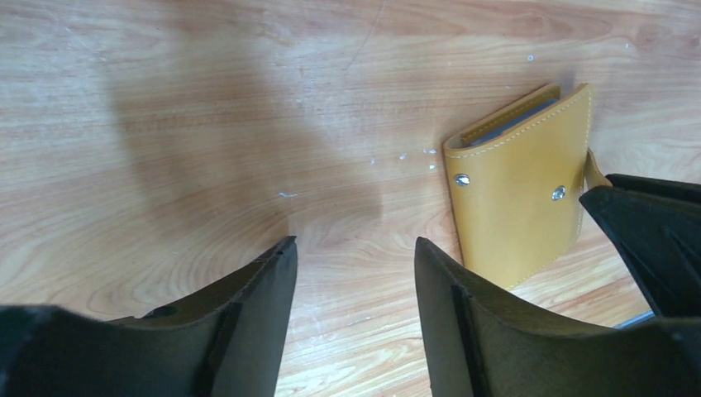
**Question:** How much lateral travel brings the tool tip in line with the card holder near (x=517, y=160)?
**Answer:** For the card holder near (x=517, y=160): 7.6 cm to the right.

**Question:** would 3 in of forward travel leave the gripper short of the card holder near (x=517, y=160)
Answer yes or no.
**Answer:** no

